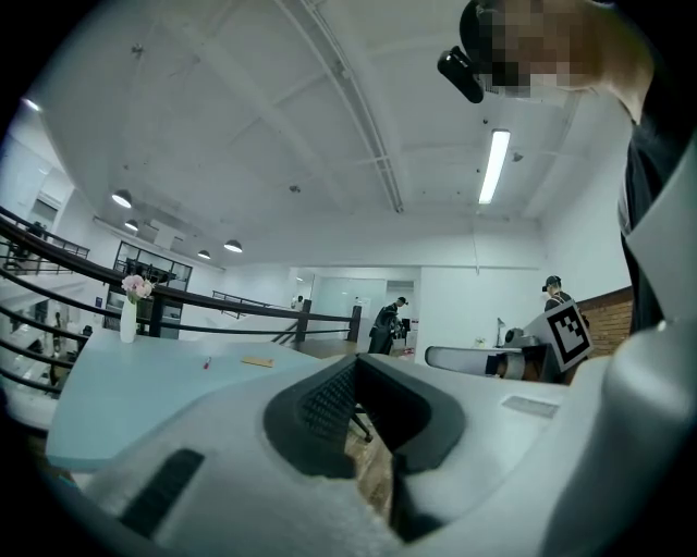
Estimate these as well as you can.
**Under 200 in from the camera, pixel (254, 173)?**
Yes

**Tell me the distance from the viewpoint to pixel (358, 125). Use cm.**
Around 172.2 cm

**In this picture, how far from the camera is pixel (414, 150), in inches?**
Around 81.5 in

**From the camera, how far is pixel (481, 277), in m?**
Around 2.587 m

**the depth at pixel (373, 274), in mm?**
Around 5348 mm

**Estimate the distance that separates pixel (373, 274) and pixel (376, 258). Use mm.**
Around 1933 mm

